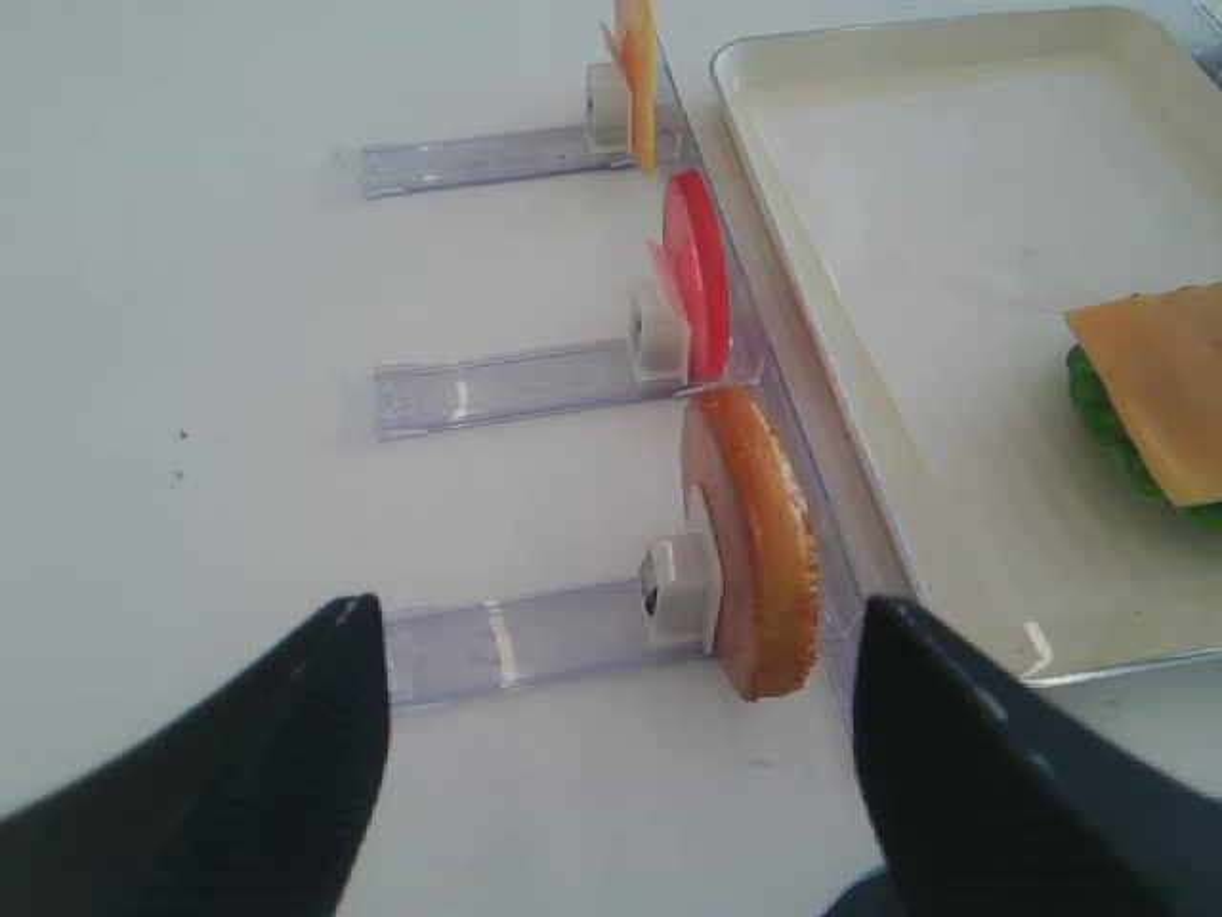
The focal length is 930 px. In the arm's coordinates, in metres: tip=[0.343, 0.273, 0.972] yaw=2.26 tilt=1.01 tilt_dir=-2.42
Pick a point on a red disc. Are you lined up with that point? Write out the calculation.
Red disc: pixel (697, 298)
Where the gripper would land if it went straight down: (644, 913)
Gap right in the image: about 0.027 m
Gap up in the image: about 0.202 m
Image right, in the arm's axes = (cos(yaw), sin(yaw)) = (cos(2.26), sin(2.26)) = (-0.636, 0.772)
Image up, in the arm's axes = (-sin(yaw), cos(yaw)) = (-0.772, -0.636)
Move = gap right * image right + gap up * image up = 0.027 * (-0.636, 0.772) + 0.202 * (-0.772, -0.636) = (-0.173, -0.108) m
Target = tip + move = (0.343, 0.273) + (-0.173, -0.108) = (0.170, 0.165) m
Length of the move = sqrt((-0.173)^2 + (-0.108)^2) = 0.204 m
Lined up (within 0.02 m)? 0.204 >= 0.02, so no
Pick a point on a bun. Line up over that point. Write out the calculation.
Bun: pixel (755, 545)
Where the gripper would land if it went straight down: (644, 913)
Gap right in the image: about 0.035 m
Gap up in the image: about 0.075 m
Image right, in the arm's axes = (cos(yaw), sin(yaw)) = (cos(2.26), sin(2.26)) = (-0.636, 0.772)
Image up, in the arm's axes = (-sin(yaw), cos(yaw)) = (-0.772, -0.636)
Move = gap right * image right + gap up * image up = 0.035 * (-0.636, 0.772) + 0.075 * (-0.772, -0.636) = (-0.080, -0.021) m
Target = tip + move = (0.343, 0.273) + (-0.080, -0.021) = (0.263, 0.252) m
Length of the move = sqrt((-0.080)^2 + (-0.021)^2) = 0.083 m
Lined up to begin with (within 0.02 m)? 0.083 >= 0.02, so no
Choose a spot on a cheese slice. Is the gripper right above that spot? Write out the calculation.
Cheese slice: pixel (634, 79)
Where the gripper would land if it went straight down: (644, 913)
Gap right in the image: about 0.005 m
Gap up in the image: about 0.343 m
Image right, in the arm's axes = (cos(yaw), sin(yaw)) = (cos(2.26), sin(2.26)) = (-0.636, 0.772)
Image up, in the arm's axes = (-sin(yaw), cos(yaw)) = (-0.772, -0.636)
Move = gap right * image right + gap up * image up = 0.005 * (-0.636, 0.772) + 0.343 * (-0.772, -0.636) = (-0.268, -0.214) m
Target = tip + move = (0.343, 0.273) + (-0.268, -0.214) = (0.075, 0.059) m
Length of the move = sqrt((-0.268)^2 + (-0.214)^2) = 0.343 m
Lined up (within 0.02 m)? 0.343 >= 0.02, so no
